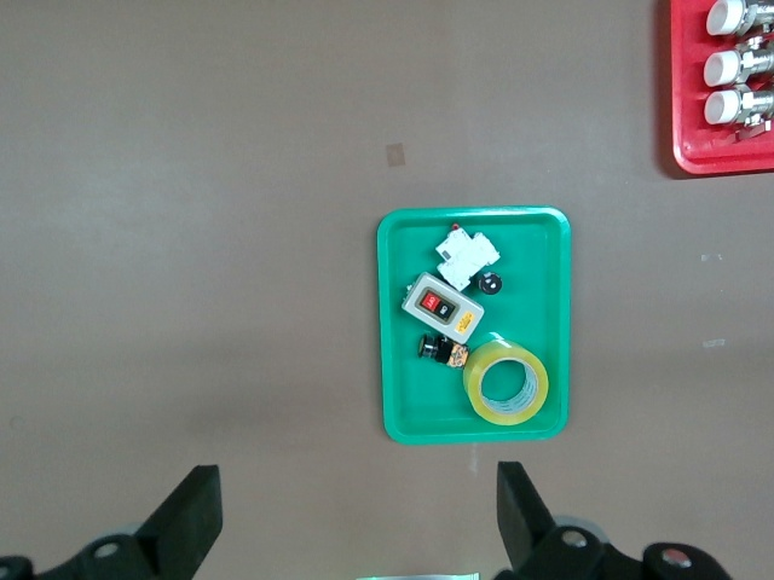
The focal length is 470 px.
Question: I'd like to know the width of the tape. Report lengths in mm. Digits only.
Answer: 118

